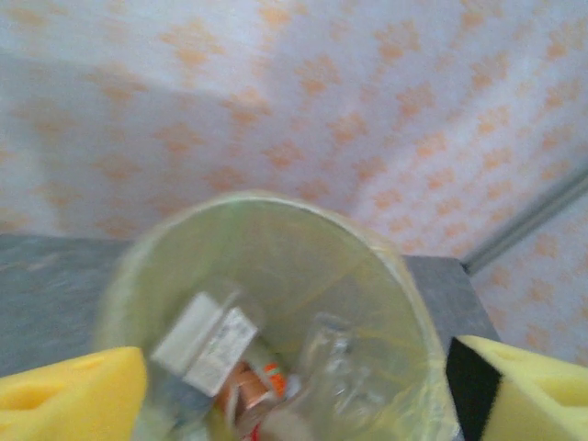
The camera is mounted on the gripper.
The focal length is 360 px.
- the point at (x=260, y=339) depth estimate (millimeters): 505
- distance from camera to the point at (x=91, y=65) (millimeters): 363
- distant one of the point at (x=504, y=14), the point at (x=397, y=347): point at (x=504, y=14)
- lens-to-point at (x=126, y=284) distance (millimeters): 253
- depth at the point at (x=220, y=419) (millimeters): 396
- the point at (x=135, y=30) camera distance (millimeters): 346
